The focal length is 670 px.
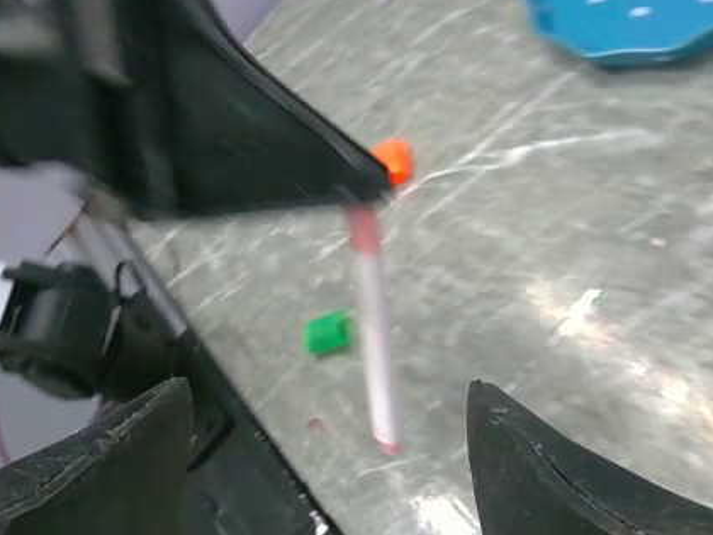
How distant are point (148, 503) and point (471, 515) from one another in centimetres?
28.7

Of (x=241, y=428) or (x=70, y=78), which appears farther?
(x=241, y=428)

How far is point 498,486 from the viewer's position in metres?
0.12

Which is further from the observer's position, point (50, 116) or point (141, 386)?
point (141, 386)

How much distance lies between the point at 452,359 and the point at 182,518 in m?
0.23

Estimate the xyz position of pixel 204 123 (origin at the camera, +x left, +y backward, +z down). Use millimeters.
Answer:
(53, -236, -50)

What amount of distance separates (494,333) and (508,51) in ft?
0.75

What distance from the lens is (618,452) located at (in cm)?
34.1

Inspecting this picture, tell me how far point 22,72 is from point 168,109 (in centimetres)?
4.8

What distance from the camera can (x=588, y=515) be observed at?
0.08 metres

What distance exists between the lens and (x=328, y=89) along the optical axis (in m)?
0.62

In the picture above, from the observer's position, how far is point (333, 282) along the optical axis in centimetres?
50.6

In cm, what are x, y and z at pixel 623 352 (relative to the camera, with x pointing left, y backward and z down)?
(-14.7, -36.4, 4.7)

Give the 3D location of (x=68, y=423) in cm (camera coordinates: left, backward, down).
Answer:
(26.9, -61.0, 14.6)

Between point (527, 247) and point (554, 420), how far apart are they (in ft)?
0.38

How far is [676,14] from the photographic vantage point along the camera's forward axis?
0.43 meters

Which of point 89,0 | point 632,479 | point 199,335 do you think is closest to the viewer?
point 632,479

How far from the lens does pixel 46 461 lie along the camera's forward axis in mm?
95

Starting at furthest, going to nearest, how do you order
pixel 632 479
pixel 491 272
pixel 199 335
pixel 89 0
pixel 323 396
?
pixel 199 335 > pixel 323 396 > pixel 491 272 > pixel 89 0 > pixel 632 479

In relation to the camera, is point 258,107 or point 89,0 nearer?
point 89,0

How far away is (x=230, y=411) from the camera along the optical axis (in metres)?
0.50

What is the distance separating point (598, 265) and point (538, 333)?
0.174 ft

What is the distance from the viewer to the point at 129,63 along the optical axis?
0.22m
